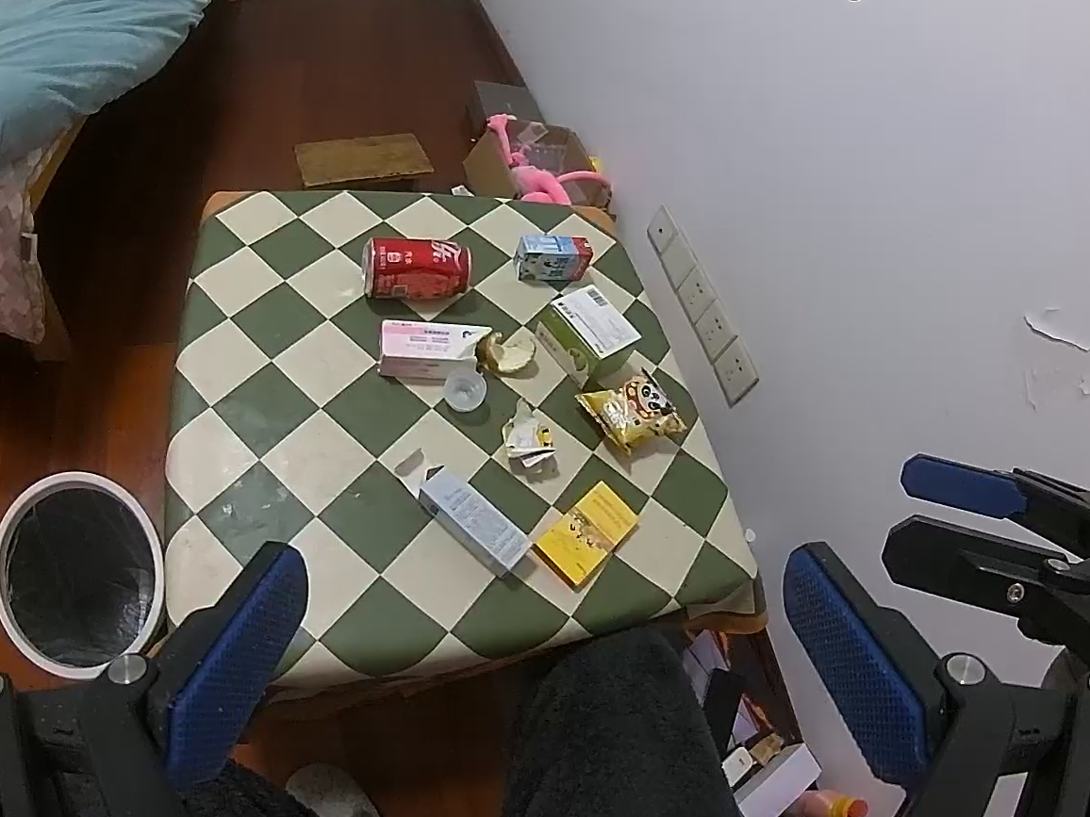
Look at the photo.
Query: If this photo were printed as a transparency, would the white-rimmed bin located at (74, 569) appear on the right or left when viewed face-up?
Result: Left.
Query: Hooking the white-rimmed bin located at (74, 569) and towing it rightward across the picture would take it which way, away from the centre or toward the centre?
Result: Toward the centre.
